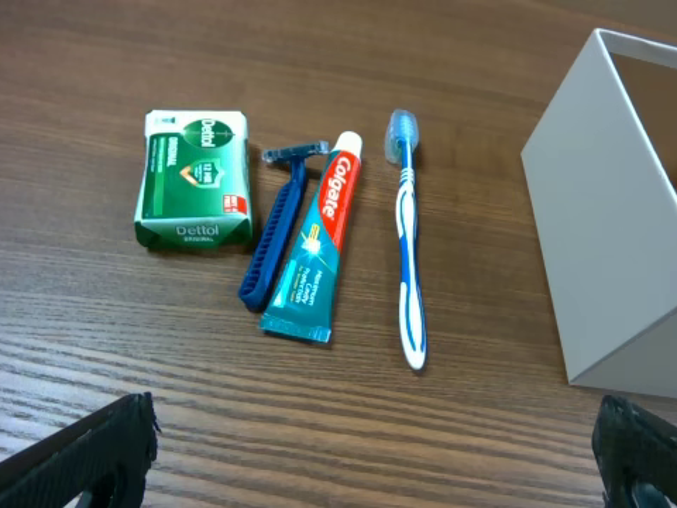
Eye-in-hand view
Question: Is the closest approach of the TCP's axis to the blue toothbrush within 0.02 m? Return JSON.
Answer: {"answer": false}

Question: Is the gripper pointing at the blue razor tightly enough, meaning within 0.03 m? Return JSON.
Answer: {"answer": false}

Question: How far across, left or right, is the toothpaste tube from the jaws in m? Return JSON. Count left as positive.
Answer: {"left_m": 0.033}

Question: Compute the distance from the fingertips to the green-and-white soap packet. (Unit: m) Return JSON.
Answer: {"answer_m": 0.190}

Question: Is the gripper going to be short of the blue toothbrush even after moving 0.1 m in the direction it points? Return JSON.
Answer: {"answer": true}

